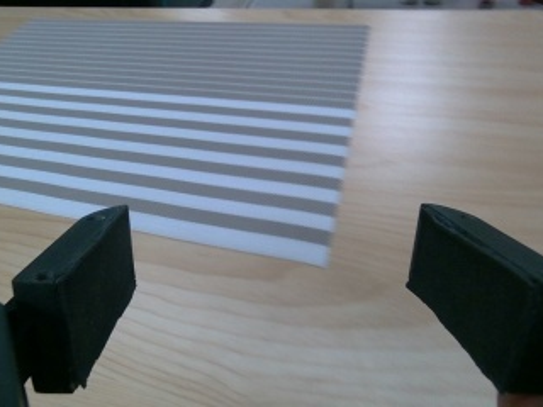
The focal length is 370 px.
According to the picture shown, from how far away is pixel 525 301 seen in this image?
0.07 metres

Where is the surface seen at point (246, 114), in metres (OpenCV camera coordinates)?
(-0.022, -0.076, 0.315)

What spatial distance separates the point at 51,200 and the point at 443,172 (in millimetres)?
282

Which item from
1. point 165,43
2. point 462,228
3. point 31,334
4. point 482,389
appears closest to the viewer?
point 31,334

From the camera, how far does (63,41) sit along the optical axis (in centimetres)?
44.0

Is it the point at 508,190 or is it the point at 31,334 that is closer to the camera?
the point at 31,334

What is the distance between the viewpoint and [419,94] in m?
0.32

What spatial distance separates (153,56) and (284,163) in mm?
224

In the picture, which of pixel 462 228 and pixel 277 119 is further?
pixel 277 119

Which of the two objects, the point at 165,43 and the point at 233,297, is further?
the point at 165,43

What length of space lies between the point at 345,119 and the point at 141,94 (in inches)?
7.62

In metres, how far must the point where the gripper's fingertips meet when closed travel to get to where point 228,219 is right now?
0.14

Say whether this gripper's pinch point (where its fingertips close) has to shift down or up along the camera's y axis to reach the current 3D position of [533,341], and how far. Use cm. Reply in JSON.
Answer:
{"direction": "down", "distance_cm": 1.8}

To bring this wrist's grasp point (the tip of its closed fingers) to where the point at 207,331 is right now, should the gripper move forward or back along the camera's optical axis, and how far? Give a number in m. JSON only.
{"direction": "forward", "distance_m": 0.085}

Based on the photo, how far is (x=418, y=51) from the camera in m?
0.36

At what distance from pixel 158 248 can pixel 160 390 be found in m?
0.09

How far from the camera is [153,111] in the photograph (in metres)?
0.33

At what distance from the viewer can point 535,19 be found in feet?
1.24

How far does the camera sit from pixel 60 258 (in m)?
0.07

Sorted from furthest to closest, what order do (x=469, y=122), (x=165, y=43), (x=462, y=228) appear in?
(x=165, y=43) > (x=469, y=122) > (x=462, y=228)

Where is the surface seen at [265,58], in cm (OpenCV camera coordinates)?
(-0.7, -14.7, 37.4)

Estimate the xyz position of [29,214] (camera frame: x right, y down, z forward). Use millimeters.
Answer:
(-179, 8, 258)

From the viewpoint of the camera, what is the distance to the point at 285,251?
22.6 centimetres

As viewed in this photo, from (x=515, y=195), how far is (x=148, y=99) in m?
0.30

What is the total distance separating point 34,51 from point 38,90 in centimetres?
10.3

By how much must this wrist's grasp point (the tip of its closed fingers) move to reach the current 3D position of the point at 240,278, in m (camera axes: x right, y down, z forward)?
(-0.019, 0.038, 0.104)

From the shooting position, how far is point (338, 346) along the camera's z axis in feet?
0.62
